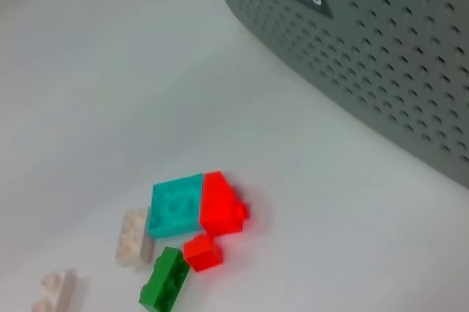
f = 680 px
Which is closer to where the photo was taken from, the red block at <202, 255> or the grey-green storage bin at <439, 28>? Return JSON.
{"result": "grey-green storage bin"}
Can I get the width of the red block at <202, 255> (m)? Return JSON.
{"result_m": 0.017}
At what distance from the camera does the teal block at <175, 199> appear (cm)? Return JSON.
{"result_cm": 37.0}
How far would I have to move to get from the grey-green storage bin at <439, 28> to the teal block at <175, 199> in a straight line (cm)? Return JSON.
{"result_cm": 19.1}
